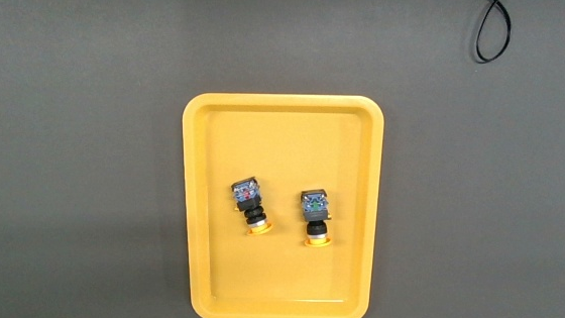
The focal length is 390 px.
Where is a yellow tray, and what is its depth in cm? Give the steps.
Location: (299, 142)
Edges: (187, 207), (377, 210)
Size in pixels = √((377 − 187)² + (210 − 207)²) = 190 px
Physical size ≈ 26.5 cm
Distance = focal length × physical size / size in pixels = 390 × 26.5 / 190 = 54.4 cm
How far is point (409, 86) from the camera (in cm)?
52.3
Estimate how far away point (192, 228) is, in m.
0.558
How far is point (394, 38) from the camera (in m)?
0.508
